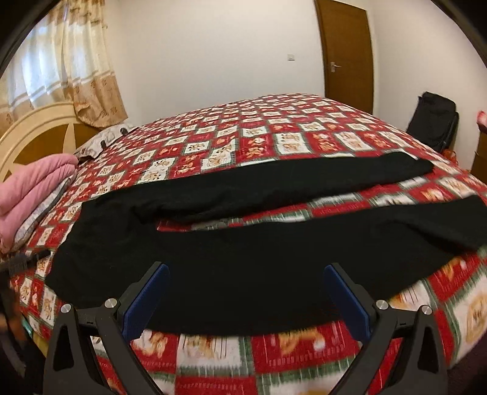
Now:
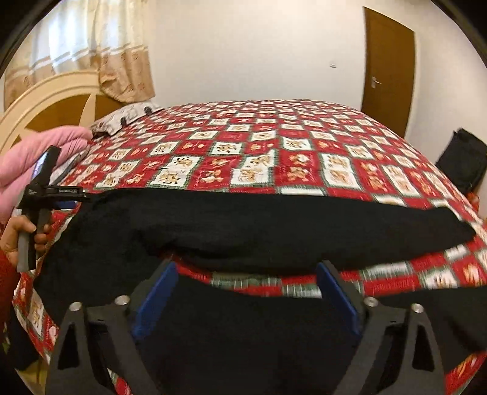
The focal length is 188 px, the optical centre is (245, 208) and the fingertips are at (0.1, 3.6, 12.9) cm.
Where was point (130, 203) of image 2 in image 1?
[122, 198]
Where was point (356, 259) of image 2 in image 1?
[303, 196]
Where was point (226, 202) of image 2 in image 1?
[199, 179]
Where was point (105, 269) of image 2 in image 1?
[108, 245]
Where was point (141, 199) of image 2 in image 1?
[131, 193]
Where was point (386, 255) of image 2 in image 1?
[332, 190]
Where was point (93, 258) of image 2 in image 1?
[97, 240]
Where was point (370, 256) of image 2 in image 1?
[315, 192]
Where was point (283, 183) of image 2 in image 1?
[243, 160]
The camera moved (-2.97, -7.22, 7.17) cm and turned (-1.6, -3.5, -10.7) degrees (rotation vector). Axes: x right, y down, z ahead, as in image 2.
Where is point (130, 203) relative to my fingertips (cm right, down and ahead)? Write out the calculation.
In image 1: (122, 198)
Lens distortion: too large to triangulate
Estimated depth: about 29.2 cm
Right of the camera: about -20.9 cm
Down from the camera: about -1.0 cm
From the fingertips = (right, down, depth) - fingertips = (-20.9, -1.0, 29.2) - (0.1, 3.6, 12.9) = (-21.0, -4.6, 16.3) cm
If I closed now, would that point be between the fingertips? no
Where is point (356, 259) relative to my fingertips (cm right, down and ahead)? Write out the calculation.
In image 1: (303, 196)
Lens distortion: too large to triangulate
Estimated depth: about 19.0 cm
Right of the camera: about 13.2 cm
Down from the camera: about 6.1 cm
From the fingertips = (right, down, depth) - fingertips = (13.2, 6.1, 19.0) - (0.1, 3.6, 12.9) = (13.1, 2.5, 6.1) cm
If I closed now, would that point be between the fingertips? no
